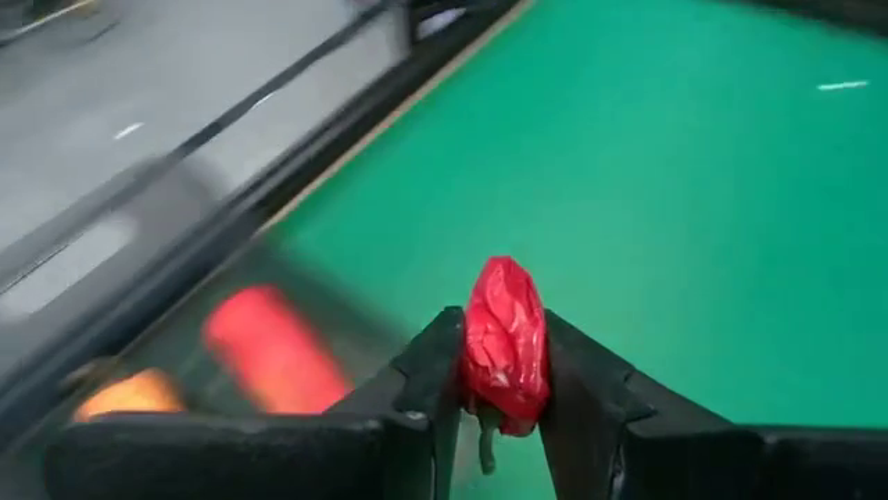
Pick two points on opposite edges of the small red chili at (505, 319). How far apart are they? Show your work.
True size ≈ 3.8 cm
Edges: (505, 256), (505, 434)
Size in pixels = 434 − 256 = 178 px
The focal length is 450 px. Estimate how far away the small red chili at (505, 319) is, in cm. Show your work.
Depth = focal length × true size / size in pixels = 450 × 3.8 / 178 = 9.6 cm
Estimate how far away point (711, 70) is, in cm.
36.0
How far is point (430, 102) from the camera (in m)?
0.36
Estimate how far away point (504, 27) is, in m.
0.41
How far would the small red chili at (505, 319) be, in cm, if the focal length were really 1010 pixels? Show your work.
Depth = focal length × true size / size in pixels = 1010 × 3.8 / 178 = 21.6 cm
